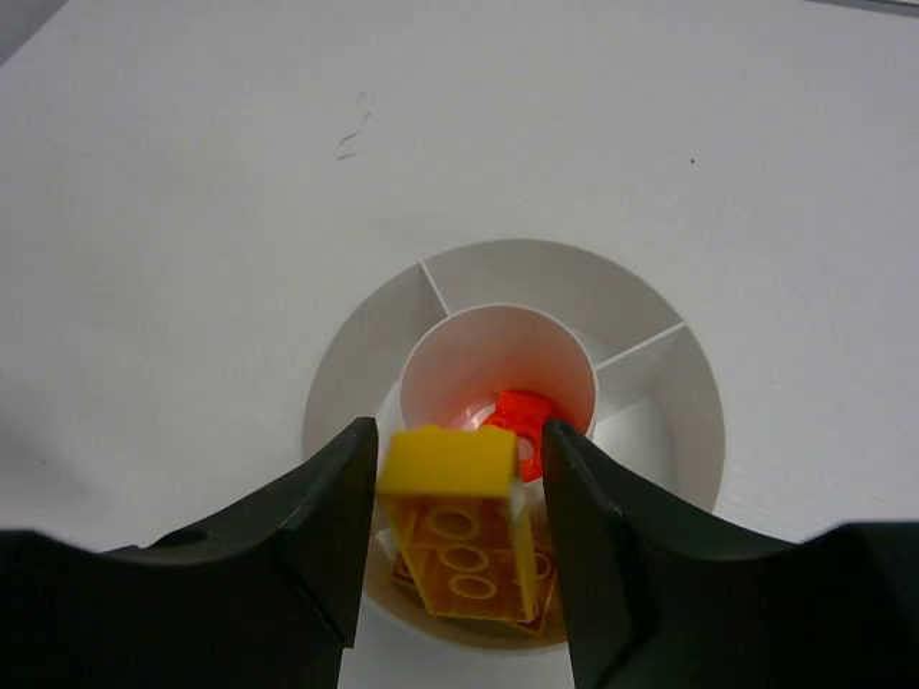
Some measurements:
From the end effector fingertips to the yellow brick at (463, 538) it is 0.03 meters.
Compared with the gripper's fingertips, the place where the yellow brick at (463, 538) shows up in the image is lower.
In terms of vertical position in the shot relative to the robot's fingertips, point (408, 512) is further down.
